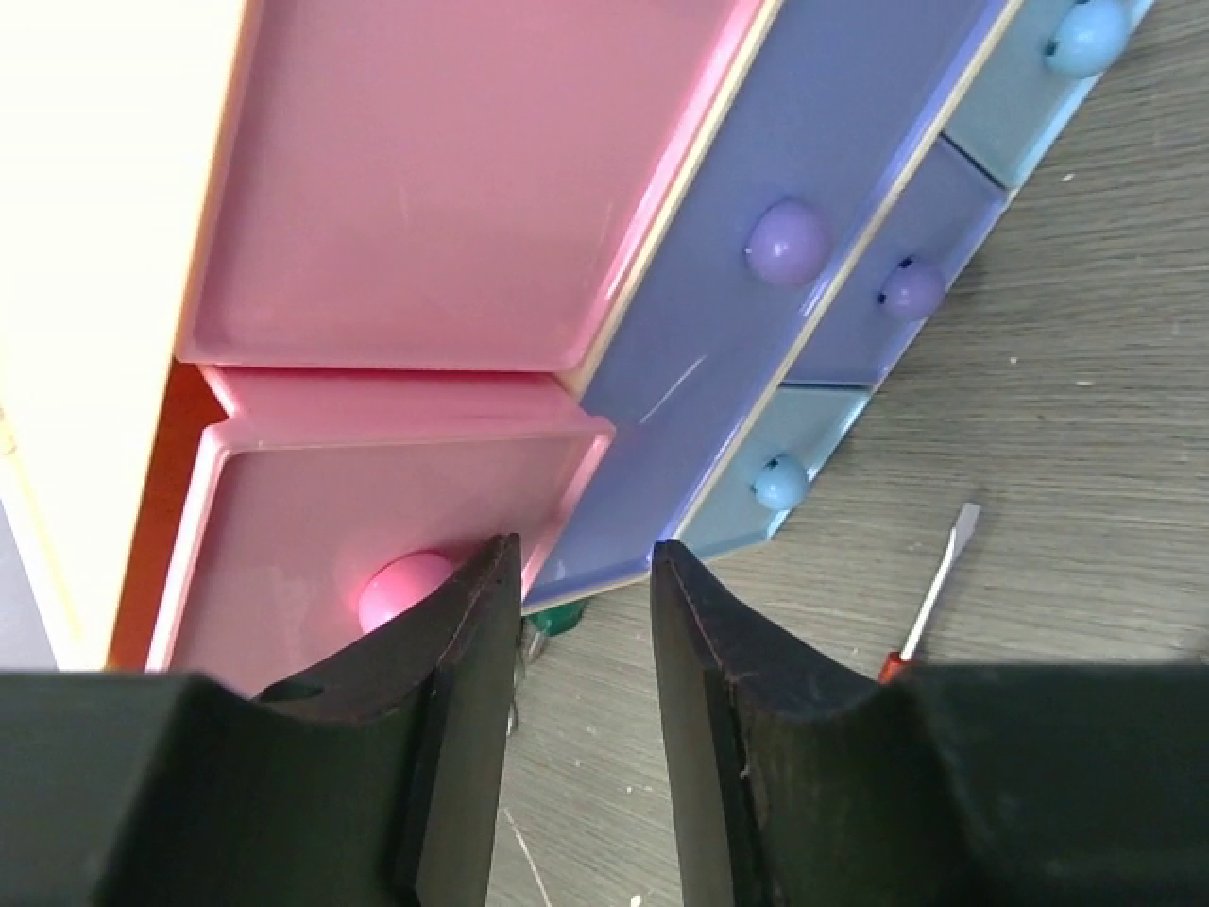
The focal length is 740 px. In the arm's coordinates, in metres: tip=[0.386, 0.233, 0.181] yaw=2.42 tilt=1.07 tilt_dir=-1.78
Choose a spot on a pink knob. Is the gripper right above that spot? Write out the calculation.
Pink knob: at (412, 577)
Spot straight below the gripper: (888, 509)
Gap right in the picture ≈ -0.007 m
Gap up in the picture ≈ -0.002 m
Picture right, in the arm's axes = (cos(yaw), sin(yaw)) = (cos(2.42), sin(2.42)) = (-0.751, 0.661)
Picture up, in the arm's axes = (-sin(yaw), cos(yaw)) = (-0.661, -0.751)
Move = gap right × picture right + gap up × picture up = -0.007 × (-0.751, 0.661) + (-0.002) × (-0.661, -0.751) = (0.007, -0.003) m
Goal = tip + move = (0.386, 0.233) + (0.007, -0.003) = (0.393, 0.230) m
Length of the move = √(0.007² + (-0.003)²) = 0.008 m
Lined up (within 0.02 m)? 0.008 < 0.02, so yes
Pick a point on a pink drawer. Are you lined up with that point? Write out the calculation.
Pink drawer: at (446, 174)
Spot straight below the gripper: (888, 509)
Gap right in the picture ≈ 0.017 m, after correcting for the viewing angle (in raw pixels, the point is left of the landing spot)
Gap up in the picture ≈ 0.058 m
Picture right, in the arm's axes = (cos(yaw), sin(yaw)) = (cos(2.42), sin(2.42)) = (-0.751, 0.661)
Picture up, in the arm's axes = (-sin(yaw), cos(yaw)) = (-0.661, -0.751)
Move = gap right × picture right + gap up × picture up = 0.017 × (-0.751, 0.661) + 0.058 × (-0.661, -0.751) = (-0.051, -0.032) m
Goal = tip + move = (0.386, 0.233) + (-0.051, -0.032) = (0.335, 0.201) m
Length of the move = √((-0.051)² + (-0.032)²) = 0.060 m
Lined up (within 0.02 m)? 0.060 ≥ 0.02, so no
